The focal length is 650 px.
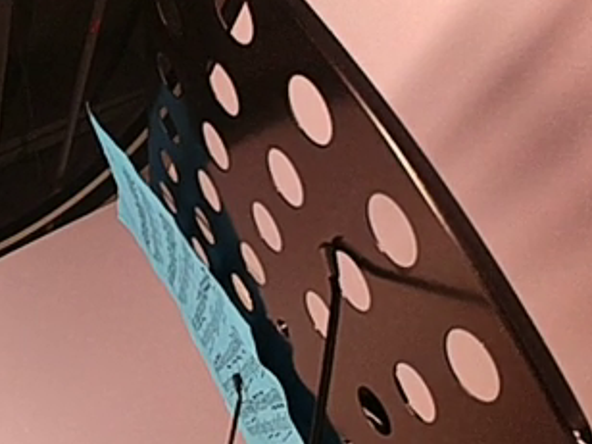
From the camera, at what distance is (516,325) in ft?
0.485

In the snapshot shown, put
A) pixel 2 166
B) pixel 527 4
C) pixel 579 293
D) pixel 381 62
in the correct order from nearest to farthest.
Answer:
pixel 527 4
pixel 579 293
pixel 381 62
pixel 2 166

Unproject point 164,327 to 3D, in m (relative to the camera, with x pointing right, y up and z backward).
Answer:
(-0.196, -0.157, -0.951)

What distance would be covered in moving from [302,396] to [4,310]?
2.238 feet

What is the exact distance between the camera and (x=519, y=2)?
1.988 feet

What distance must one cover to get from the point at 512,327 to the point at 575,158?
54.5 cm

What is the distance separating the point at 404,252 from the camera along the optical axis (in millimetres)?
179

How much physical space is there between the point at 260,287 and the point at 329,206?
11.3cm

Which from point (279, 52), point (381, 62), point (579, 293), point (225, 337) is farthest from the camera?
point (381, 62)

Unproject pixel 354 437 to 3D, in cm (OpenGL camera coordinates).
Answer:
(2.8, -9.4, -27.7)

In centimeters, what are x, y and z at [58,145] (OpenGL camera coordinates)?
(-130.9, 44.7, -346.1)

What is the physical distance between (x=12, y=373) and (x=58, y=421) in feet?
0.304

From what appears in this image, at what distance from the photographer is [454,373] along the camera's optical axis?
0.180 m

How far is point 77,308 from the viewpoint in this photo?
0.906 metres

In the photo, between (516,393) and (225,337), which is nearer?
(516,393)

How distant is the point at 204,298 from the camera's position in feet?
1.377

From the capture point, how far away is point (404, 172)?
162 mm

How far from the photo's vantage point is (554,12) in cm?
58.4

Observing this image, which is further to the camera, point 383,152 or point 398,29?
point 398,29

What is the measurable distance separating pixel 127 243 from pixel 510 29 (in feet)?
2.150

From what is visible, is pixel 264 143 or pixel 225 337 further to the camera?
pixel 225 337

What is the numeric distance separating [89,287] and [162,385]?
184mm

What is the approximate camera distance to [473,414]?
0.585 ft
